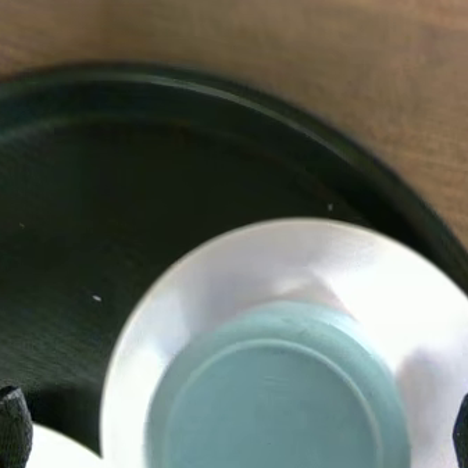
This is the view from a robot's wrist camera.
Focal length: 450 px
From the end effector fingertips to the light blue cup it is 5.1 cm.
